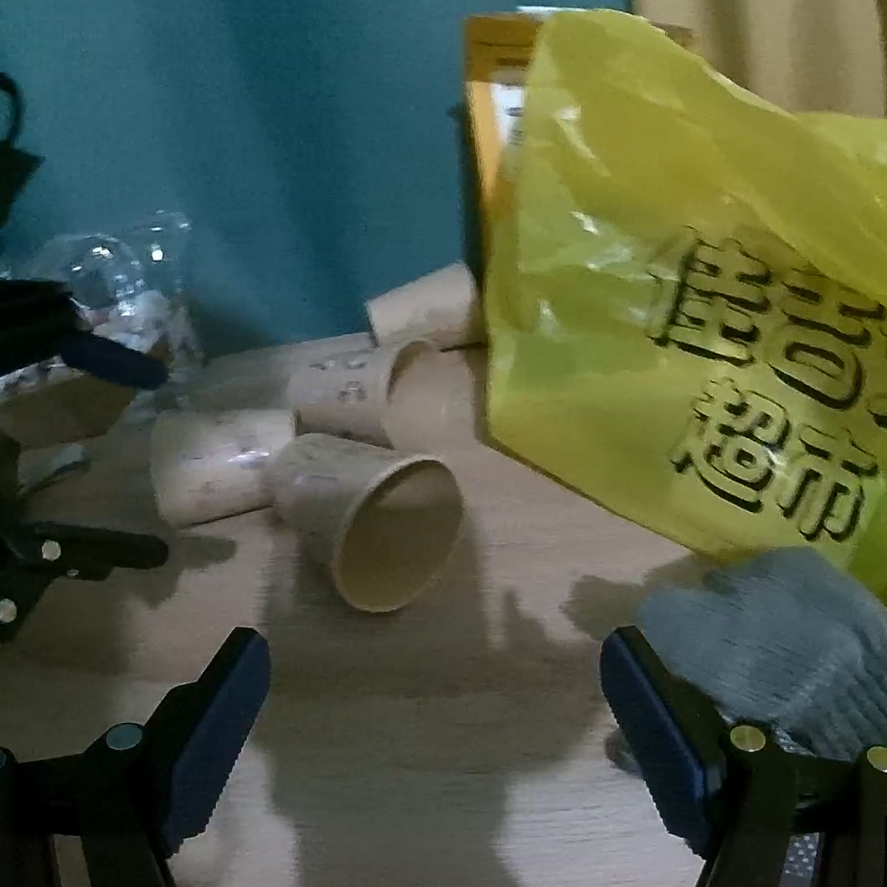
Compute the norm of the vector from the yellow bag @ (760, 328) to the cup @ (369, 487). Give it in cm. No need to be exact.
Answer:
19
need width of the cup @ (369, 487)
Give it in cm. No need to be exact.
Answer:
7
